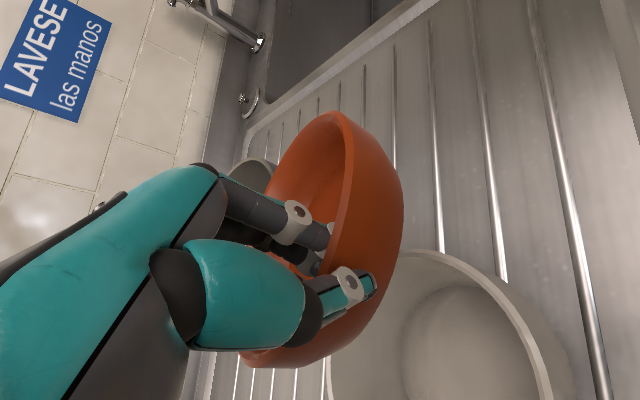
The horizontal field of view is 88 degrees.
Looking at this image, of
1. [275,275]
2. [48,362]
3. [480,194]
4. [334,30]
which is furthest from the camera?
[334,30]

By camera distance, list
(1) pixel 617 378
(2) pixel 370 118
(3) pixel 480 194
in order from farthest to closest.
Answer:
1. (2) pixel 370 118
2. (3) pixel 480 194
3. (1) pixel 617 378

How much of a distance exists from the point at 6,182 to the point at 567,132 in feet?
2.06

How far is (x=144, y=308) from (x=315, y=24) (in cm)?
82.9

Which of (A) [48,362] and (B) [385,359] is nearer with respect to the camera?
(A) [48,362]

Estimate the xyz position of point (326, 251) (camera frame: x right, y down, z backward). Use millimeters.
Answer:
(2, 16, -104)

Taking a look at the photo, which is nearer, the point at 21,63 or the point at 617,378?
the point at 617,378

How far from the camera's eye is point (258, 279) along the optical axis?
62mm

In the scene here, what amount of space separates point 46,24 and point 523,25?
64.7 centimetres

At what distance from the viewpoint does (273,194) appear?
0.21m

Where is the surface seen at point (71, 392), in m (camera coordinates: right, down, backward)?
(-0.028, 0.022, -0.037)

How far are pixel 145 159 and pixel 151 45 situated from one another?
223mm

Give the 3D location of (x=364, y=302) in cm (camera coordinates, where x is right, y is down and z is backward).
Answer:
(1.5, 3.5, -11.4)

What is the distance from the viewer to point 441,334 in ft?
0.80

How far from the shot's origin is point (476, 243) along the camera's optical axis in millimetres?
247

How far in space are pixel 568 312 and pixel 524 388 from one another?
0.05 meters

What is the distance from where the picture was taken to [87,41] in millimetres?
543

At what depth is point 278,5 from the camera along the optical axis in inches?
27.66

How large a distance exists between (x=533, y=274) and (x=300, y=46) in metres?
0.66

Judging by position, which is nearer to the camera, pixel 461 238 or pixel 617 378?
pixel 617 378

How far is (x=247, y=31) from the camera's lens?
0.68 meters

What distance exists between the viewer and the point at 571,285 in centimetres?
19.7

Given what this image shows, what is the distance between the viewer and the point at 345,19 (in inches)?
32.95
